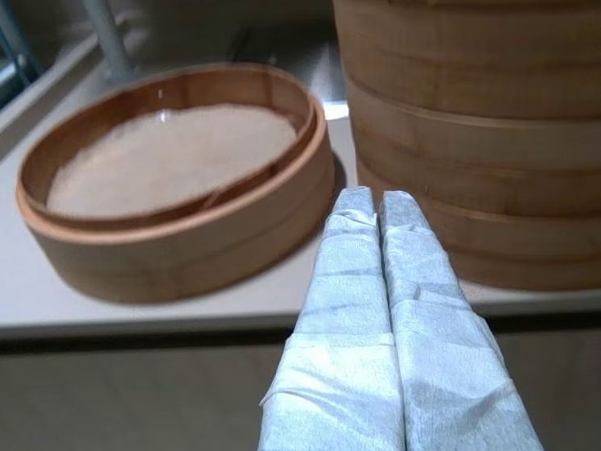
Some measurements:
The camera is separated from pixel (89, 354) by 42 centimetres.
Pixel (592, 337) has a depth from the camera of 35 centimetres.
Between pixel (8, 193) and pixel (517, 352), the more distant from the lens is pixel (8, 193).
Measured from the camera, pixel (250, 232) is 38 centimetres away.
In this image, the depth of pixel (316, 76) is roughly 67 centimetres.
Pixel (313, 44) is at a depth of 76 centimetres.
